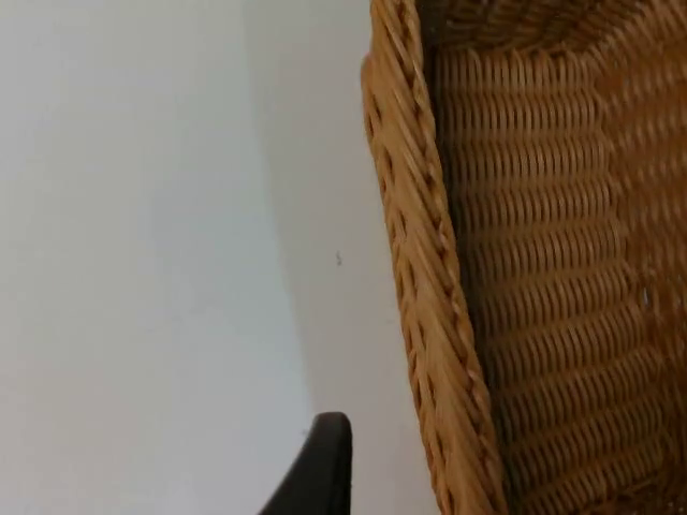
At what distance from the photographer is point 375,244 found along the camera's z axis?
0.297m

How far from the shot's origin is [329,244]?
287 mm

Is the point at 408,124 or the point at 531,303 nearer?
the point at 408,124

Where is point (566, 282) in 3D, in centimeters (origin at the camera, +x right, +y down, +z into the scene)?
(10.2, 0.6, 30.9)

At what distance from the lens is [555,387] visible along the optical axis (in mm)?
296

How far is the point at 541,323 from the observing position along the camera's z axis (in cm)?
30.1

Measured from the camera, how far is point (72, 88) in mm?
249

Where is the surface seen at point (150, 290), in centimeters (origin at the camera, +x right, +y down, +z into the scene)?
(-7.4, 0.8, 24.9)

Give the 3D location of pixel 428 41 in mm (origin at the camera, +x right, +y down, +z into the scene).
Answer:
(37, -104, 303)

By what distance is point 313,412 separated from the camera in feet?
0.886

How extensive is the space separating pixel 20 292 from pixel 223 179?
0.087 metres

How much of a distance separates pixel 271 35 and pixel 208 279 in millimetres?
114

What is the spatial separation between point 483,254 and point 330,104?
0.097m

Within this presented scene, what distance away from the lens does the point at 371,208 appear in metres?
0.300

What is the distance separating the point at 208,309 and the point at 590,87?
0.732ft

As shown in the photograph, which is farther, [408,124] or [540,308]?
[540,308]

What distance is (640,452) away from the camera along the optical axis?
0.298 metres

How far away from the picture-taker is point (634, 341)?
31.2 centimetres

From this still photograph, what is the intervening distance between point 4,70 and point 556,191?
0.240m

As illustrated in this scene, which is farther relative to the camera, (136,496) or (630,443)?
(630,443)

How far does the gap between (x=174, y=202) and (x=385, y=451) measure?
0.136 meters
